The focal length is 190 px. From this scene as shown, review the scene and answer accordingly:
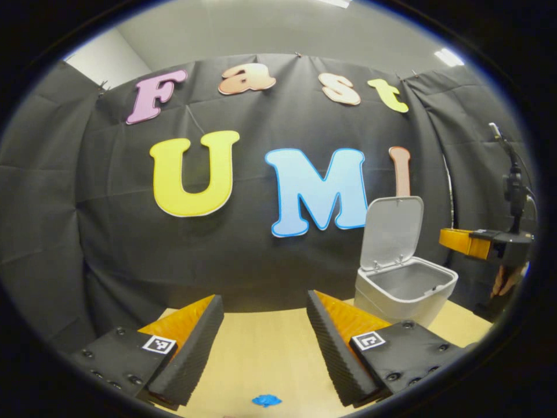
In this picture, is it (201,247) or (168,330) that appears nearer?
(168,330)

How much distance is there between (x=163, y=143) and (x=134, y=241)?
443mm

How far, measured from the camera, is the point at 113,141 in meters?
0.522

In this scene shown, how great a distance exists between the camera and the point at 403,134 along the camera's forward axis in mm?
690

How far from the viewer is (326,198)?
0.637 meters

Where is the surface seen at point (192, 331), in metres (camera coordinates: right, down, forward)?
(-0.045, 0.076, 0.072)

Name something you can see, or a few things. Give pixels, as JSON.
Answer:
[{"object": "garbage bin", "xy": [404, 290]}]

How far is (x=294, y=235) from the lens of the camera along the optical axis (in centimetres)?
62.6

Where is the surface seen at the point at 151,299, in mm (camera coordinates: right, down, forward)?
(-531, 436, 560)

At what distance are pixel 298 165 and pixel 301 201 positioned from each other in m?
0.142

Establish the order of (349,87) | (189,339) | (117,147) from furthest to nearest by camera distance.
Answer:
1. (349,87)
2. (117,147)
3. (189,339)

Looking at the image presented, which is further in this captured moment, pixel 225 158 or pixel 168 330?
pixel 225 158

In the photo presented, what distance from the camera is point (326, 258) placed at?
64.5 cm

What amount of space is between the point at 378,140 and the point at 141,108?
3.460ft

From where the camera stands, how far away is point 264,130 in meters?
0.611

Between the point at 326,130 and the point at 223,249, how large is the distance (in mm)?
626

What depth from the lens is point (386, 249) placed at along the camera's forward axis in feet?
1.365

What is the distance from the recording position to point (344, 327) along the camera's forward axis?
7.8cm
